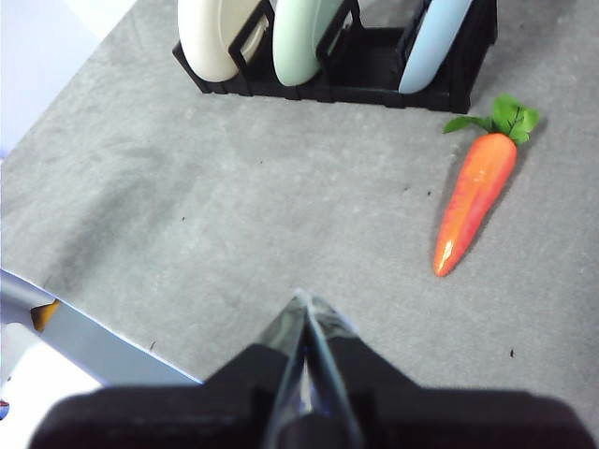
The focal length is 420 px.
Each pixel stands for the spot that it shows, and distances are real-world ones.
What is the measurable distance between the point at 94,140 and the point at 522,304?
2.172ft

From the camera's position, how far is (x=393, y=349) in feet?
1.184

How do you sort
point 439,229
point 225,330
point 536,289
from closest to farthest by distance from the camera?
point 536,289 < point 439,229 < point 225,330

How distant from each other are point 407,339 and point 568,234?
16.0 centimetres

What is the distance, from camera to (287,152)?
1.708 feet

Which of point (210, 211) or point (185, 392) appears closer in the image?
point (185, 392)

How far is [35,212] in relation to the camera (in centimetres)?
65.7

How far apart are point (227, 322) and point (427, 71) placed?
31.5 cm

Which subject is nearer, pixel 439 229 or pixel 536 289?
pixel 536 289

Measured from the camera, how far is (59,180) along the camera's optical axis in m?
0.677

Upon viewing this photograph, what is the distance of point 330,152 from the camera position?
1.625ft

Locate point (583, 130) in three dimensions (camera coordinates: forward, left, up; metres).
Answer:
(0.394, -0.257, 0.086)

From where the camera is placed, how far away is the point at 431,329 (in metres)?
0.357

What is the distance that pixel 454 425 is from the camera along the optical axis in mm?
53

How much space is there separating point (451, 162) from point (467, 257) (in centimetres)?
10.7

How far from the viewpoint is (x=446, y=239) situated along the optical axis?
371 millimetres

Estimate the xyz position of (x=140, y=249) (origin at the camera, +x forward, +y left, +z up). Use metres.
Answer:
(0.532, 0.209, -0.033)
